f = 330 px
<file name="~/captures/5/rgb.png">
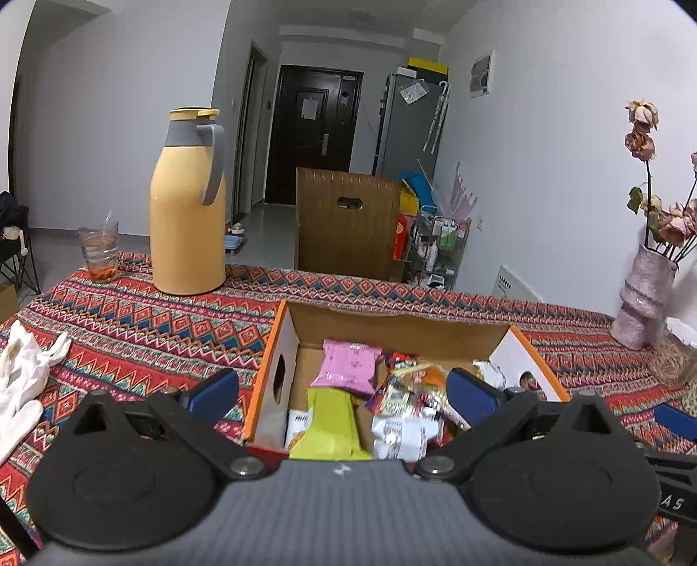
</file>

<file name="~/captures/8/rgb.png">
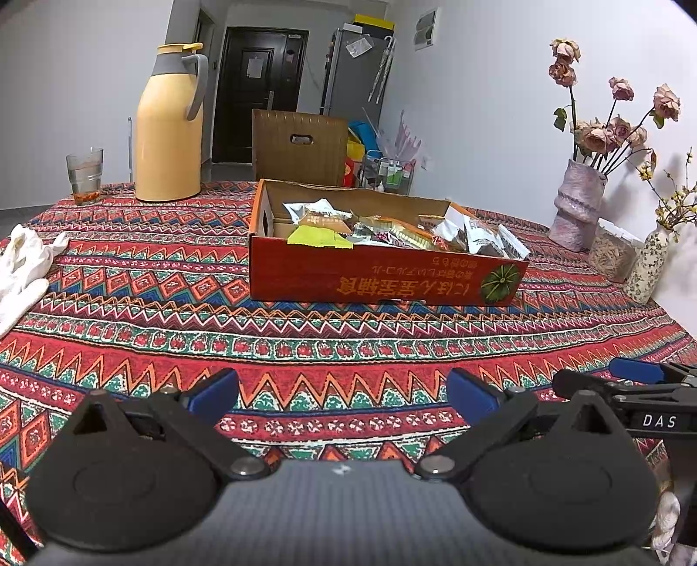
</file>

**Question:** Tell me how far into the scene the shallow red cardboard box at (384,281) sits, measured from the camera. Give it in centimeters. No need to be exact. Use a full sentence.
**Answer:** The camera is separated from the shallow red cardboard box at (384,281) by 33 cm.

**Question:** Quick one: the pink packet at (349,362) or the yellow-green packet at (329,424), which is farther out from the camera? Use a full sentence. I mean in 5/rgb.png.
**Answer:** Of the yellow-green packet at (329,424) and the pink packet at (349,362), the one with the larger depth is the pink packet.

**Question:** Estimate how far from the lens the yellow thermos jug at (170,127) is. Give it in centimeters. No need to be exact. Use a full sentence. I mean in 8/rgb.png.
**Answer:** The picture puts the yellow thermos jug at (170,127) at a depth of 47 cm.

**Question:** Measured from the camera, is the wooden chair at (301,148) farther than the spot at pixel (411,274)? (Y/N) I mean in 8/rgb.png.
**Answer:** Y

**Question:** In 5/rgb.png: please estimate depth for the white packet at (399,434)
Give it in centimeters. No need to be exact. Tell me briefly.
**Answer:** The white packet at (399,434) sits 27 cm from the camera.

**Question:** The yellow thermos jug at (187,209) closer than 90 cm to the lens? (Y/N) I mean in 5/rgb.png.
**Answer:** Y

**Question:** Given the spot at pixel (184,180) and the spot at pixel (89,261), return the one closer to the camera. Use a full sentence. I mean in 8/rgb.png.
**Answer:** Looking at the spot at pixel (184,180) and the spot at pixel (89,261), what sits nearer the lens is the spot at pixel (89,261).

